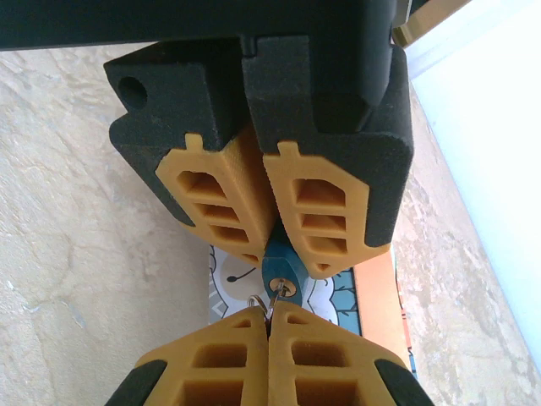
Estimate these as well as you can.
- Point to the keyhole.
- x=285, y=288
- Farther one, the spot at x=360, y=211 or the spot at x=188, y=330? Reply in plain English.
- The spot at x=188, y=330, by depth.
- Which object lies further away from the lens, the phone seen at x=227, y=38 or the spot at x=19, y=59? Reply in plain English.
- This image doesn't seem to have a phone in it.
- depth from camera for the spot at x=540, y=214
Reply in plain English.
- The spot at x=540, y=214 sits about 54.2 cm away.
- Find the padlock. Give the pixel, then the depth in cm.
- x=277, y=268, 9.5 cm
